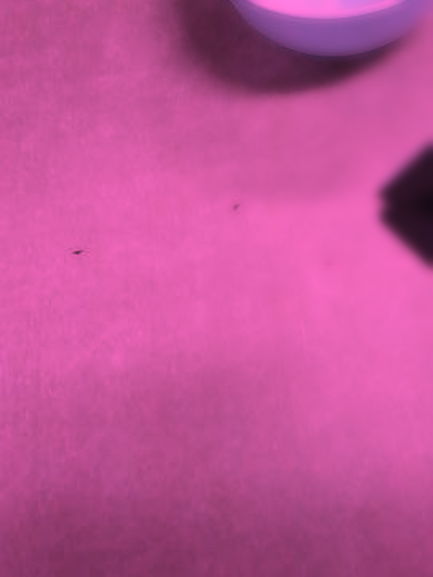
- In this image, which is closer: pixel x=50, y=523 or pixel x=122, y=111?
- pixel x=50, y=523
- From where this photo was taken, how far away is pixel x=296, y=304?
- 30.0 centimetres
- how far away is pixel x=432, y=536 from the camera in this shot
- 26.1 centimetres
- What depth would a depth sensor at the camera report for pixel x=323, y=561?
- 26.6 centimetres
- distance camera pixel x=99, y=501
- 28.9 centimetres
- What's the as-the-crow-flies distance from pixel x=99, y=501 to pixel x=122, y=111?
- 17.8 centimetres
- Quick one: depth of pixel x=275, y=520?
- 27.3 centimetres
